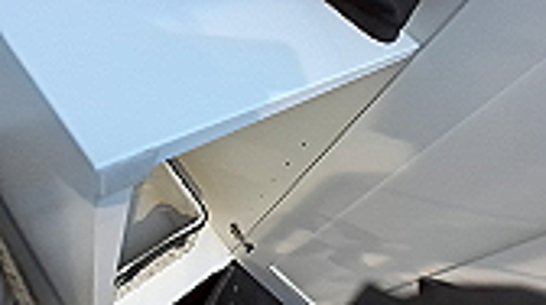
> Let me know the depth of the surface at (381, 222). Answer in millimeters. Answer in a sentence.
The camera sees the surface at (381, 222) at a depth of 515 mm.
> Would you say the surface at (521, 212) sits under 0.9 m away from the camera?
yes
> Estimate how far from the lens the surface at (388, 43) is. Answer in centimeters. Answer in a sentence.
The distance from the camera to the surface at (388, 43) is 32.5 cm.
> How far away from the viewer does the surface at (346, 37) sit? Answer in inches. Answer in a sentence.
The range from the camera to the surface at (346, 37) is 12.2 in.
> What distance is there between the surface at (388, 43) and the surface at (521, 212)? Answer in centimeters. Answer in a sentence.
The surface at (521, 212) lies at a distance from the surface at (388, 43) of about 28.9 cm.
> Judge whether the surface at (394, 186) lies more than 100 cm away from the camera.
no
